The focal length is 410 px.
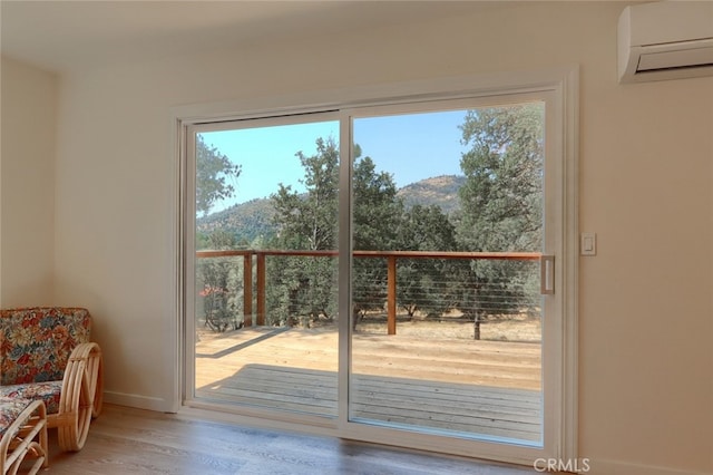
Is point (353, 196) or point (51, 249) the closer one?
point (353, 196)

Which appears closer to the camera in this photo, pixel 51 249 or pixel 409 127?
pixel 409 127

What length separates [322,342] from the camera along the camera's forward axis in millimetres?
2729

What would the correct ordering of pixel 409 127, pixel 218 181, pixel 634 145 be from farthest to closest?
pixel 218 181 → pixel 409 127 → pixel 634 145

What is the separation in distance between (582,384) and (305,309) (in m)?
1.67

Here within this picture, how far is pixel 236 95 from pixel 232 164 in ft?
1.56

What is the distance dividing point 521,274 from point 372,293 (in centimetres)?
89

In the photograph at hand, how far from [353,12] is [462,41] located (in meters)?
0.64

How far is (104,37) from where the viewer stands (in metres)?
2.62

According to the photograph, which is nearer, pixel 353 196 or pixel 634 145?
pixel 634 145

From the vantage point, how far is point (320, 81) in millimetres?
2588

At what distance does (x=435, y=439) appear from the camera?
2406 millimetres

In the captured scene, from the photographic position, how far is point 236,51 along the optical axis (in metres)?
2.76

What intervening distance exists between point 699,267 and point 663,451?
0.93m

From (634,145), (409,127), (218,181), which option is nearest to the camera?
(634,145)

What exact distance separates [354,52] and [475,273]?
5.02ft

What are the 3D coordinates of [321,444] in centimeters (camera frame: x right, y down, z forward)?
(-21, 125, 247)

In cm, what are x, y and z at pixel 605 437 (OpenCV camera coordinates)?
(130, 104, 213)

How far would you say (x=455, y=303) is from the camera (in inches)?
96.4

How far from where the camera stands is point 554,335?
222 centimetres

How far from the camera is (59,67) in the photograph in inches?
123

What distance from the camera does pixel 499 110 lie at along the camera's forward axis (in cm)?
235

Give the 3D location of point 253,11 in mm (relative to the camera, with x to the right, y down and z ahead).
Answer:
(-581, -1273, 2305)
